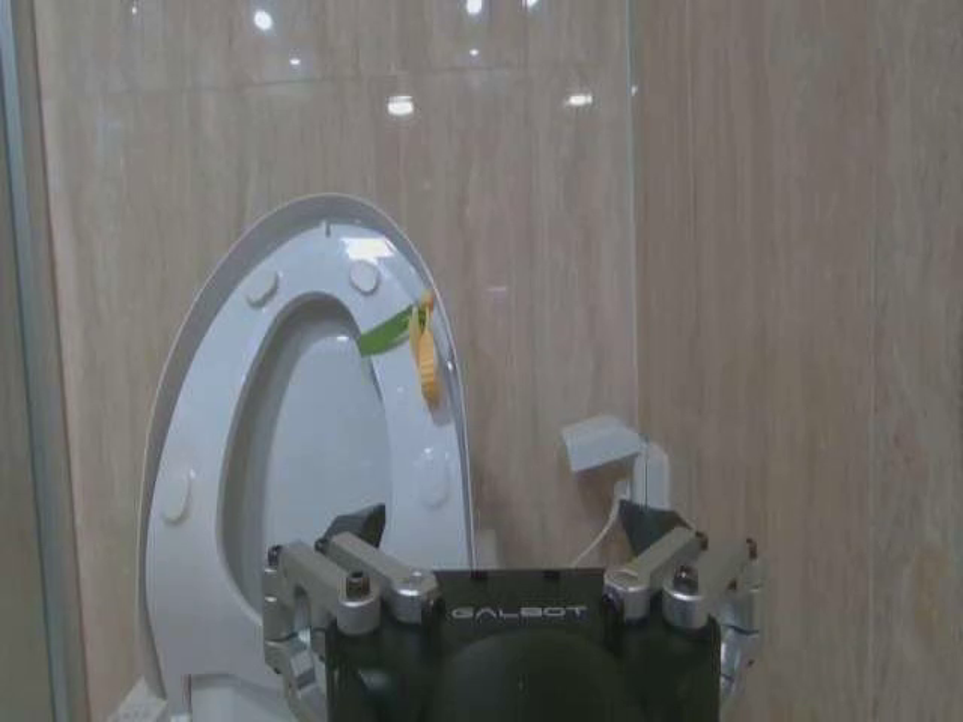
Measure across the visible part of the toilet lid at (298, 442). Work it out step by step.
Real size ≈ 38.1 cm
Opposite edges: (146, 448), (465, 436)
Apparent size = √((465 - 146)² + (448 - 436)²) = 319 px
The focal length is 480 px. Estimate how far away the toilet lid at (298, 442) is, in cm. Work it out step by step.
Depth = focal length · real size / apparent size = 480 · 38.1 / 319 = 57.3 cm
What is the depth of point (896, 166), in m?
0.346
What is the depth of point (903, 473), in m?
0.354
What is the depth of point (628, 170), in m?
0.889
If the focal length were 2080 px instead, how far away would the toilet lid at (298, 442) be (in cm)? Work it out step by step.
Depth = focal length · real size / apparent size = 2080 · 38.1 / 319 = 248.4 cm
